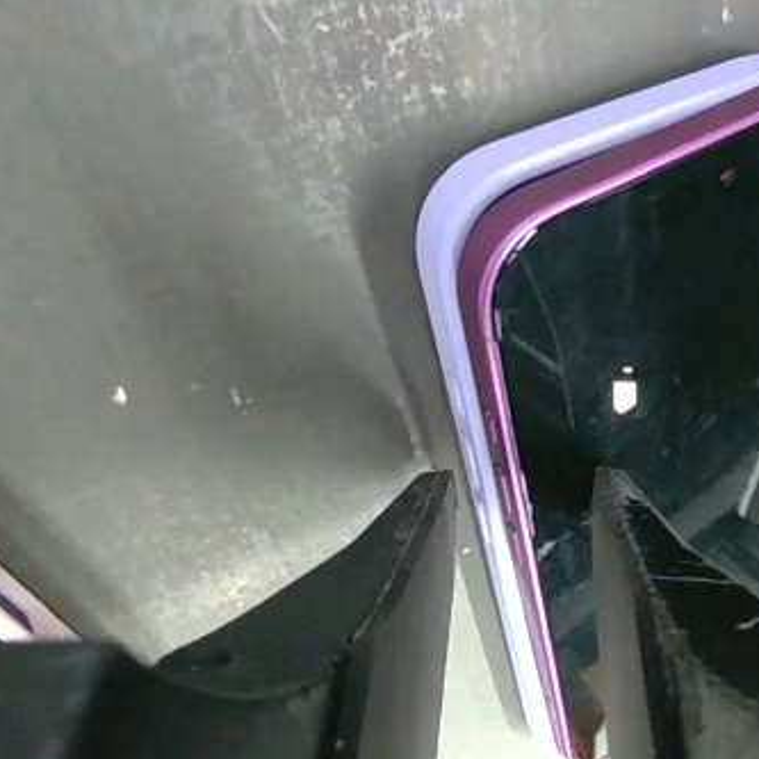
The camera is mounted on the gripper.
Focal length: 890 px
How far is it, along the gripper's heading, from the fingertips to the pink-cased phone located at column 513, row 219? Along the tool axis, the pink-cased phone located at column 513, row 219 sits beyond the tool tip by 10 millimeters.
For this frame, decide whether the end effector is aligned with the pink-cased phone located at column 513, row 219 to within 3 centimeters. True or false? false
